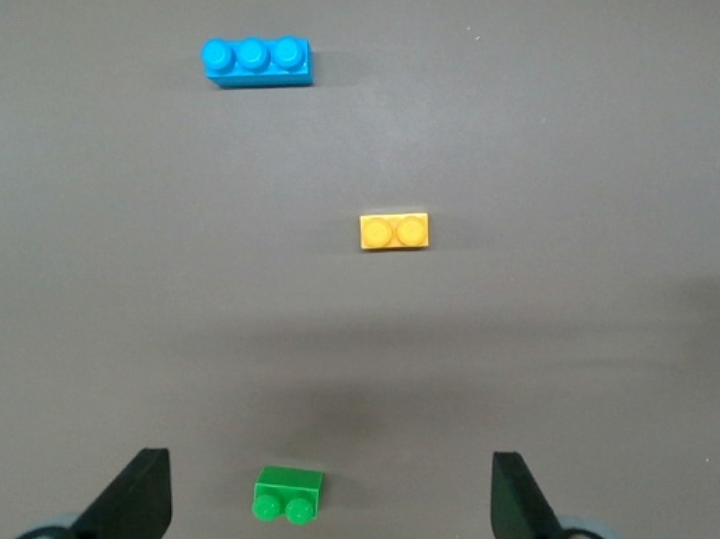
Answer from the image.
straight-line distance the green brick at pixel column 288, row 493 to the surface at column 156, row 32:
46.6 cm
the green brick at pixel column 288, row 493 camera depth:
53.2 cm
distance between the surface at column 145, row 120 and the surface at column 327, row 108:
18.1 cm
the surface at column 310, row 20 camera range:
51.8 cm
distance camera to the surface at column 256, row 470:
57.3 cm
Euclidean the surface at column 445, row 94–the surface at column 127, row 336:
40.2 cm
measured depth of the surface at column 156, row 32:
52.4 cm
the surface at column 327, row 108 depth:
52.7 cm
